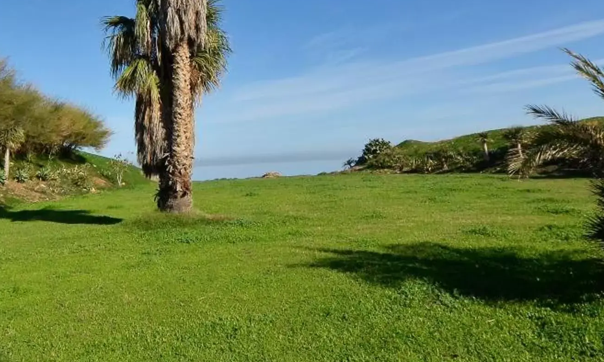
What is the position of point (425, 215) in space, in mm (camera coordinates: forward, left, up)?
(15958, -3273, -859)

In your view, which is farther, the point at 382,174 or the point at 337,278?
the point at 382,174

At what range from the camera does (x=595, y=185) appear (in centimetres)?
772

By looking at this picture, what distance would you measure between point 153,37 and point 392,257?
9.43 m

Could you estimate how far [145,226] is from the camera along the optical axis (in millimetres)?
14752

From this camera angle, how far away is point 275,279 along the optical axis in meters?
8.68

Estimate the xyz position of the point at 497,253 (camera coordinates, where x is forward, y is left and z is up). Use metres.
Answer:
(10.33, -3.31, -1.20)

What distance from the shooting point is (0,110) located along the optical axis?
29.0 meters

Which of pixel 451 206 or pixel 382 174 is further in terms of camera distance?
pixel 382 174

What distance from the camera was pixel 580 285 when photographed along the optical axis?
802 centimetres

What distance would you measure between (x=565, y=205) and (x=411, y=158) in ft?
76.6

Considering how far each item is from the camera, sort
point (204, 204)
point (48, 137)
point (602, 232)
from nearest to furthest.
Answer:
point (602, 232) < point (204, 204) < point (48, 137)

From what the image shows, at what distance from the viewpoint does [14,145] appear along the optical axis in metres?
29.6

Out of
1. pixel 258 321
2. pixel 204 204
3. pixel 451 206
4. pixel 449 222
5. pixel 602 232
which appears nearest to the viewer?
pixel 258 321

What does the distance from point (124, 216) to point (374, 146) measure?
98.4 feet

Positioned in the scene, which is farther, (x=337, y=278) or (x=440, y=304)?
(x=337, y=278)

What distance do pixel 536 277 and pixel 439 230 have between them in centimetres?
471

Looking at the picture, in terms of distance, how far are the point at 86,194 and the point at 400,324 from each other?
2854 centimetres

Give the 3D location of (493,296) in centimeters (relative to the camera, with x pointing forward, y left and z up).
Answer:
(758, -236, -141)

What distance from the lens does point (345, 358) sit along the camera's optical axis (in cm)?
545

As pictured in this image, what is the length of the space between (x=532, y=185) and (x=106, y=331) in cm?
2123

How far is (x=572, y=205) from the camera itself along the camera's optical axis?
55.0 feet

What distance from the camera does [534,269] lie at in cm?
902
